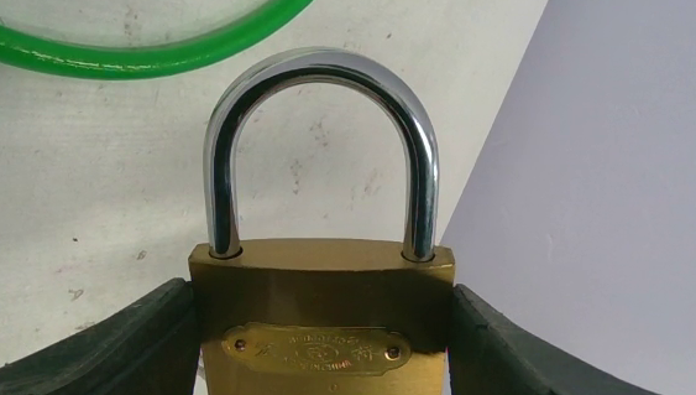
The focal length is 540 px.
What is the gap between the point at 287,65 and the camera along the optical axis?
12.2 cm

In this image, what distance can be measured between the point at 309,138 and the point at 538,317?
48.9cm

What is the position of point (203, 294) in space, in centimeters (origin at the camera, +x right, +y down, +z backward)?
(-3.6, 2.4, -13.0)

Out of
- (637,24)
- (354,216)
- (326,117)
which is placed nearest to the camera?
(326,117)

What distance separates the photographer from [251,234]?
0.350m

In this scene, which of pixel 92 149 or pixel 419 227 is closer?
pixel 419 227

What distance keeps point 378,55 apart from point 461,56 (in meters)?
0.144

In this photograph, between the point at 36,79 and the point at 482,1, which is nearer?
the point at 36,79

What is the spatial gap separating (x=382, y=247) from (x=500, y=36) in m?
0.462

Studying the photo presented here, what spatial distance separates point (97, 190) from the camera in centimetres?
23.7

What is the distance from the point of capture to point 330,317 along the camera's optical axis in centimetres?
12.9

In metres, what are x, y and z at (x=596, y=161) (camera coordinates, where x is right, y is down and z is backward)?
(0.303, -0.043, -0.658)

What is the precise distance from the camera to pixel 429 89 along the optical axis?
1.536 feet

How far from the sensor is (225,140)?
4.81 inches

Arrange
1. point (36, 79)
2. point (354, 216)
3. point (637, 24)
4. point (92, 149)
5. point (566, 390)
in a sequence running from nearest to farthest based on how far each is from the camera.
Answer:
point (566, 390)
point (36, 79)
point (92, 149)
point (354, 216)
point (637, 24)

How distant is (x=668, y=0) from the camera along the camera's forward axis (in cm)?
61.1

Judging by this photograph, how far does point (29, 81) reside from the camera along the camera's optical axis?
0.193 metres

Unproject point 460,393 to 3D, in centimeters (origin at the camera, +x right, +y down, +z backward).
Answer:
(2.6, 4.4, -11.9)

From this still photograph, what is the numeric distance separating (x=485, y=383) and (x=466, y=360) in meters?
0.015

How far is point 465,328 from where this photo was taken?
11.6cm

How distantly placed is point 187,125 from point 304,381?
0.169 metres

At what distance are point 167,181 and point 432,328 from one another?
0.182 metres

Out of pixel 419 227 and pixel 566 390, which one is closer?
pixel 566 390
